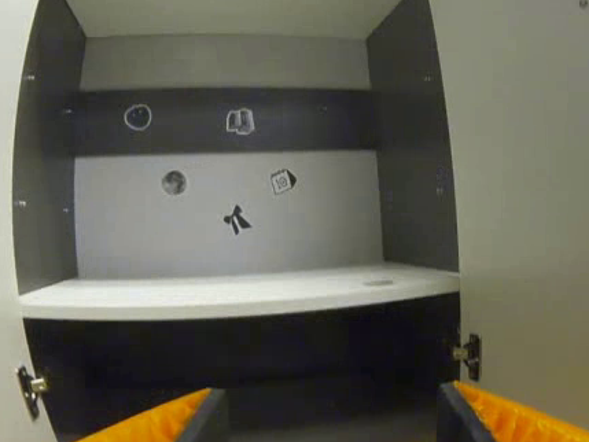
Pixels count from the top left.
Question: Less than 0.3m from the camera: is that where the spot at <236, 408> is? Answer yes or no.
Answer: No.

Question: In this picture, how far from the camera is the spot at <317, 367>?
Answer: 0.707m, roughly.

Question: Report the depth value at the spot at <272, 234>.
Answer: Maybe 0.706m.

